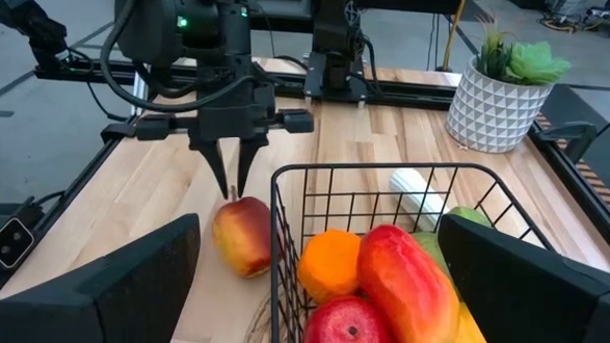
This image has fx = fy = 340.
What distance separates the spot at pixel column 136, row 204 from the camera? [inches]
17.7 inches.
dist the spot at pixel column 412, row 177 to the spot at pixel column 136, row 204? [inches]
14.8 inches.
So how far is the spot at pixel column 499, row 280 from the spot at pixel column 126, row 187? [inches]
19.5 inches.
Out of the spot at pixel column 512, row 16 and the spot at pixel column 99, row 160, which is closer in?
The spot at pixel column 99, row 160.
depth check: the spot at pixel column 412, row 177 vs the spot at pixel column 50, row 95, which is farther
The spot at pixel column 50, row 95.
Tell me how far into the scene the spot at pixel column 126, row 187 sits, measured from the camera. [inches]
18.6 inches.
